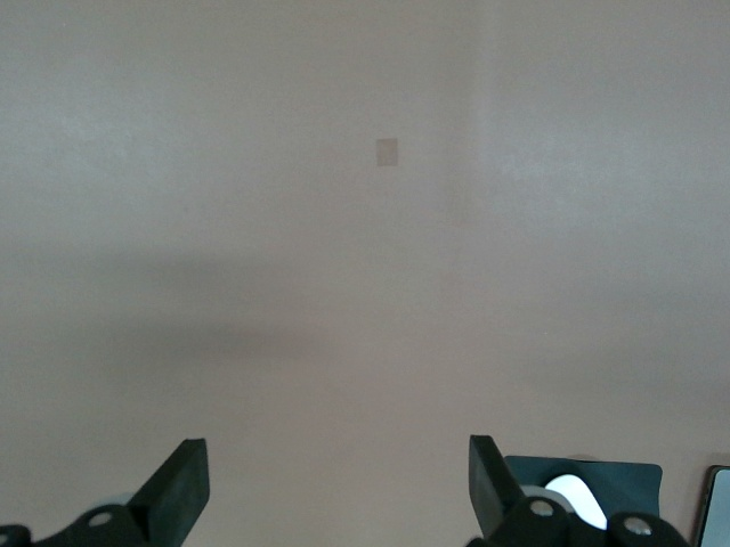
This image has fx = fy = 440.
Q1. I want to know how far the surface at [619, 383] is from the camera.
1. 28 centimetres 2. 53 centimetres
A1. 2

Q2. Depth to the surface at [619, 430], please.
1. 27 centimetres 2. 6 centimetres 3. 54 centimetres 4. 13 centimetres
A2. 3

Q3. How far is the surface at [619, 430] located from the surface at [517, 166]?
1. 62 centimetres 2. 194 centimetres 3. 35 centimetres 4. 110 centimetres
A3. 3

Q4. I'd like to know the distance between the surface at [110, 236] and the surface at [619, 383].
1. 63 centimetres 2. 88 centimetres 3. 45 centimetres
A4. 1

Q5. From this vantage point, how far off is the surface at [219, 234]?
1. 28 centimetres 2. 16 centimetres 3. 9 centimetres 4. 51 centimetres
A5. 4

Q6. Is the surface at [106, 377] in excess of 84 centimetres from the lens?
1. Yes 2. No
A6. 2

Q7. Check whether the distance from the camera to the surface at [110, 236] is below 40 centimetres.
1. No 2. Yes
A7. 1

